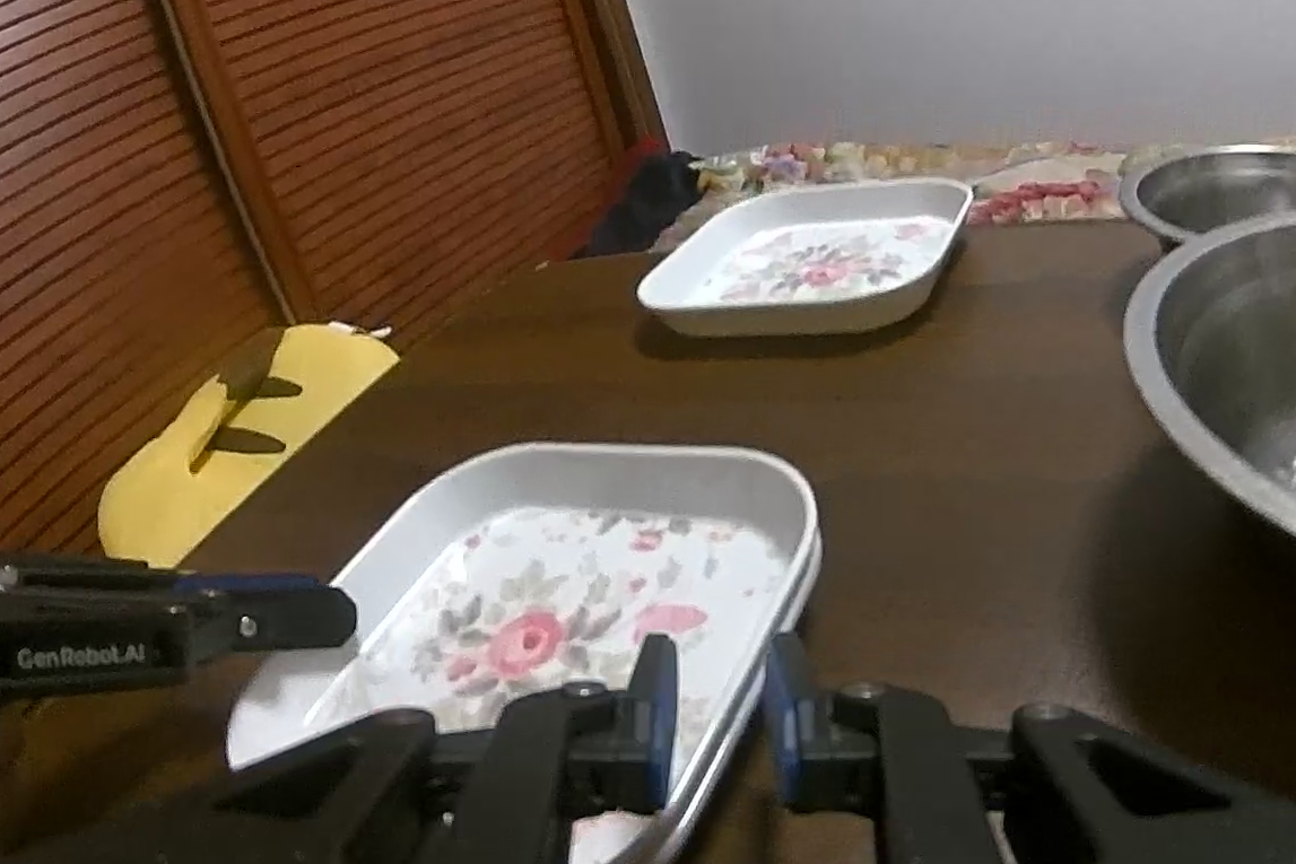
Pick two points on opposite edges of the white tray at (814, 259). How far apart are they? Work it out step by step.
Physical size ≈ 14.9 cm
Edges: (650, 273), (949, 250)
Size in the image = sqrt((949 - 650)^2 + (273 - 250)^2) = 300 px
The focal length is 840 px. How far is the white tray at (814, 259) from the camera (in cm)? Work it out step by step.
Depth = focal length * physical size / size in the image = 840 * 14.9 / 300 = 41.7 cm
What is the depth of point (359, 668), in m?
0.223
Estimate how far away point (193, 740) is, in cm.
24.0
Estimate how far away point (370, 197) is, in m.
0.954
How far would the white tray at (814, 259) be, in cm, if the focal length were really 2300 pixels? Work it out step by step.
Depth = focal length * physical size / size in the image = 2300 * 14.9 / 300 = 114.2 cm
